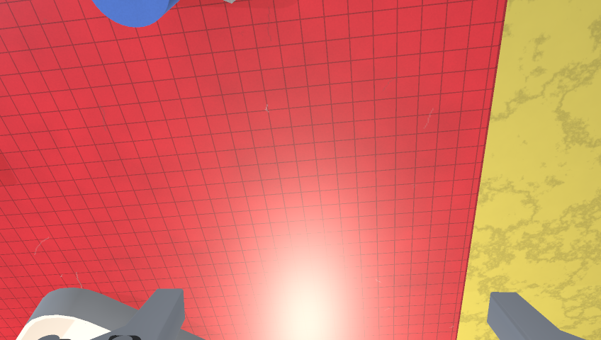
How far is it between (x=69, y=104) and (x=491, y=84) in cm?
22.7

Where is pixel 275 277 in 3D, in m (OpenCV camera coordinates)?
(-0.018, 0.078, 0.309)

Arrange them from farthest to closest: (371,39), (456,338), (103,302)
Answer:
1. (456,338)
2. (103,302)
3. (371,39)

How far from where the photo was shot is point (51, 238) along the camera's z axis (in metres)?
0.292

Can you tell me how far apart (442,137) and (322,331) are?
19.1 centimetres

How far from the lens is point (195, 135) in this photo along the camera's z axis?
0.243 metres

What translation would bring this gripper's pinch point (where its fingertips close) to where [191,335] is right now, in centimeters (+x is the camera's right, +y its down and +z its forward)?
(-9.9, 9.8, 23.3)

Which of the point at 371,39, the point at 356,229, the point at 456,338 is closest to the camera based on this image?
the point at 371,39

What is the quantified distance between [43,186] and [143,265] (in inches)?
3.35

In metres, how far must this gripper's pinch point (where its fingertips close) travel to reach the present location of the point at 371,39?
0.141

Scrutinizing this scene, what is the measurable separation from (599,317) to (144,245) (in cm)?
182.5

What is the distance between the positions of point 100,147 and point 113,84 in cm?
4.3

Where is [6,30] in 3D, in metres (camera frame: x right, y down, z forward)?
(-0.146, -0.069, 0.212)

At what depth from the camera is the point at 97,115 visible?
0.238 metres

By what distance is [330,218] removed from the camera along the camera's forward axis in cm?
27.6

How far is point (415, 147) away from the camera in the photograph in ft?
0.802

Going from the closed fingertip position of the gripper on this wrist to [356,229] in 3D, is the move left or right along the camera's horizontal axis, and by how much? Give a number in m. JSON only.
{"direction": "right", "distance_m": 0.027}

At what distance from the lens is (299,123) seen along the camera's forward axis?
0.237 metres

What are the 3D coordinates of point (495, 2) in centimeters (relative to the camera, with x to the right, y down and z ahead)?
(9.1, -7.8, 19.9)

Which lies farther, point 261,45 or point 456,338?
point 456,338

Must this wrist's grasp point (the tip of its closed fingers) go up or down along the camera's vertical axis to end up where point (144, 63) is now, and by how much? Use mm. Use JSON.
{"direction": "up", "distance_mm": 92}

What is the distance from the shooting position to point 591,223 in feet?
4.317

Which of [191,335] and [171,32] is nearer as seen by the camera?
[171,32]

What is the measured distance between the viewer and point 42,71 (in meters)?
0.224

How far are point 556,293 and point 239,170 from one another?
1.619m

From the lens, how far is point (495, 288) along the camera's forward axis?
1494 millimetres
